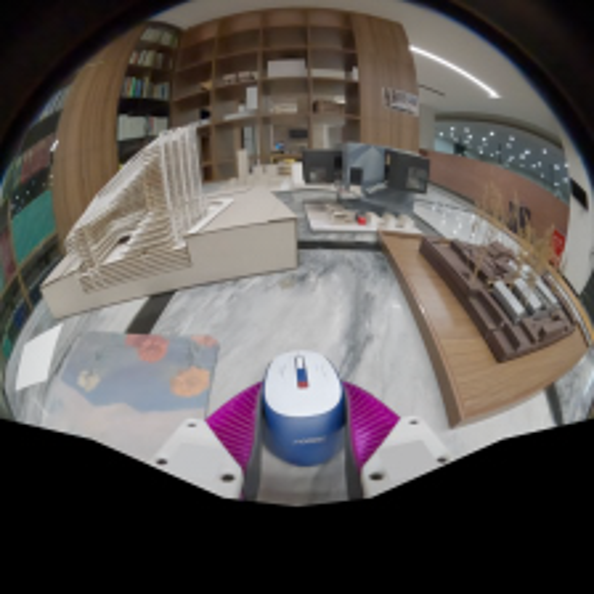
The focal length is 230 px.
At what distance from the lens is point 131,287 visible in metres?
0.308

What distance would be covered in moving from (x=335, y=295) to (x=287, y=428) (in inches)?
8.98

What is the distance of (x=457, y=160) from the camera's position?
439.0 centimetres

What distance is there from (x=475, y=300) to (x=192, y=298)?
1.374 feet

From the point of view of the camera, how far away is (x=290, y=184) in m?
1.077

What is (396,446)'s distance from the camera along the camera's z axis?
2.87 inches

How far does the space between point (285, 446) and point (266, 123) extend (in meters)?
3.068

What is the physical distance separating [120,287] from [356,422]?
38.6cm

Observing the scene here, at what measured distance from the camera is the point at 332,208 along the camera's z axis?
0.574 m

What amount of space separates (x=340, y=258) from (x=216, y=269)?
220 millimetres

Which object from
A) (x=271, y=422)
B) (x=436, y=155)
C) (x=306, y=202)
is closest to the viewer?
(x=271, y=422)

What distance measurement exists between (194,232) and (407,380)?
1.068 feet

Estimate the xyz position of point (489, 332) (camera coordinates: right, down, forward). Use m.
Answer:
(0.245, 0.047, 0.215)

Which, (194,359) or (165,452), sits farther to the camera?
(194,359)

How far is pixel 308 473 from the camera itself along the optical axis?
13.9 centimetres

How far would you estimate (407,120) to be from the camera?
180.5 centimetres

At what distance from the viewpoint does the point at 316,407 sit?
0.119 metres

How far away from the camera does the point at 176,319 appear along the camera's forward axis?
28.4 cm

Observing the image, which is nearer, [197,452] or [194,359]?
[197,452]

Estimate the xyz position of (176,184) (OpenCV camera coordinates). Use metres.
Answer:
(-0.177, -0.164, 0.276)

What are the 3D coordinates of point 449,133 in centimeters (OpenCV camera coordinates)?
(472.9, -505.4, 452.9)

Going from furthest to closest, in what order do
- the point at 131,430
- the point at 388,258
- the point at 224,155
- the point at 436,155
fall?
the point at 436,155 → the point at 224,155 → the point at 388,258 → the point at 131,430

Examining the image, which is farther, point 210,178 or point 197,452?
point 210,178
